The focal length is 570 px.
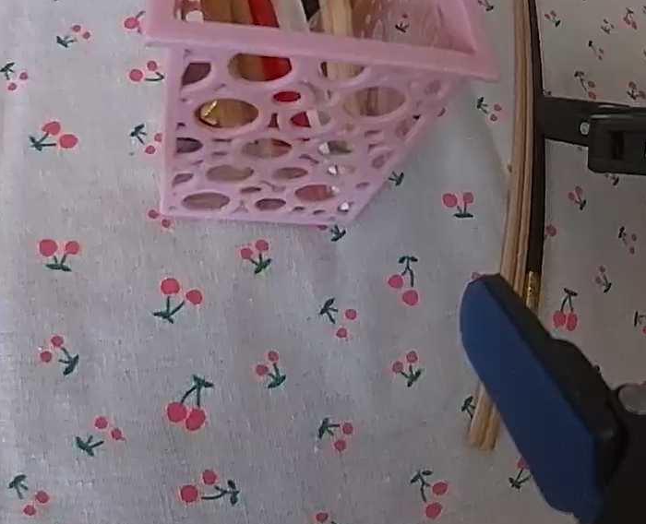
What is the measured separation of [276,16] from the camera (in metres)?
0.147

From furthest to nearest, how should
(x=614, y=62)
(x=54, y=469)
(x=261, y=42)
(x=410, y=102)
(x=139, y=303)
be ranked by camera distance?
(x=614, y=62)
(x=139, y=303)
(x=54, y=469)
(x=410, y=102)
(x=261, y=42)

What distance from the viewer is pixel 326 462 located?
179 millimetres

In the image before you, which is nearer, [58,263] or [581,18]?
[58,263]

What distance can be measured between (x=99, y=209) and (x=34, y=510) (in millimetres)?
104

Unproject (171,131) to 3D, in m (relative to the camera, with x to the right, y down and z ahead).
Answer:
(-0.038, -0.032, 0.136)

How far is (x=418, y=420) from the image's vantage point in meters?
0.192

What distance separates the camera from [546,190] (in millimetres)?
239

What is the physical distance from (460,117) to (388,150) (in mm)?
99

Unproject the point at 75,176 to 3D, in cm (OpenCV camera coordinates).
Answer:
(-8.6, -2.8, 18.2)

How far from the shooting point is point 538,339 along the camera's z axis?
93 millimetres

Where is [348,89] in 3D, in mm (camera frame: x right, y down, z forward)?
(6, -38, 123)

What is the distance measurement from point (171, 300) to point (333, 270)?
2.23 inches

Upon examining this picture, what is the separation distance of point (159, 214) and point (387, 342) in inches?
3.56

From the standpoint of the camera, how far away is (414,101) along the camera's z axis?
13.0 cm

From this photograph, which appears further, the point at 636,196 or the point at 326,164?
the point at 636,196

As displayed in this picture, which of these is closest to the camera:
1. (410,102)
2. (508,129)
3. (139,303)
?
(410,102)

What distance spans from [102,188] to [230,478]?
10.7 centimetres

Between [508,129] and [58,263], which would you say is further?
[508,129]

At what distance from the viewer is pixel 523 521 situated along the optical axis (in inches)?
7.46

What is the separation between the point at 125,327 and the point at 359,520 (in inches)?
3.92

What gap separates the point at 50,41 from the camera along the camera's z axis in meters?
0.194

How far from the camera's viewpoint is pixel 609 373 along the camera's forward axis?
0.218 meters
